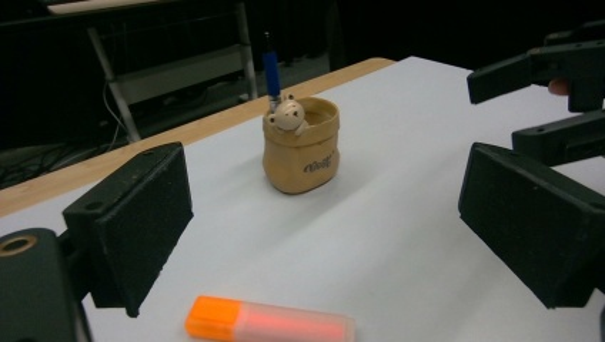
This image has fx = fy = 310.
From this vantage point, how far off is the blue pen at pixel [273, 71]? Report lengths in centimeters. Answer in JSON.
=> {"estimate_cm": 26.9}
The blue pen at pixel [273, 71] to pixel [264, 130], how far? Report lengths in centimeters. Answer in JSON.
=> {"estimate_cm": 6.3}
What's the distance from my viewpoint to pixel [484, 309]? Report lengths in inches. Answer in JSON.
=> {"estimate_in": 8.7}
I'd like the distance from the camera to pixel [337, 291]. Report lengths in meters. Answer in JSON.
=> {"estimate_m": 0.239}
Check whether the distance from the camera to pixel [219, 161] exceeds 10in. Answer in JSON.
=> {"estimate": true}
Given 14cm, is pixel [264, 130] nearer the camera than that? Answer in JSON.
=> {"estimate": false}
